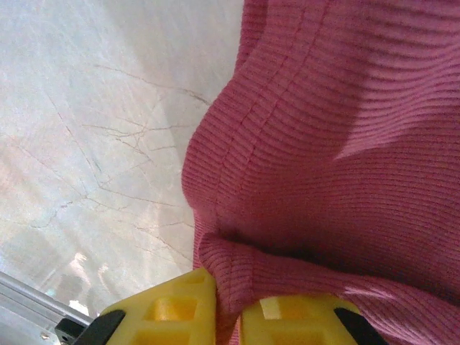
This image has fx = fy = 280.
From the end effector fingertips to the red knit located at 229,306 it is 26mm.
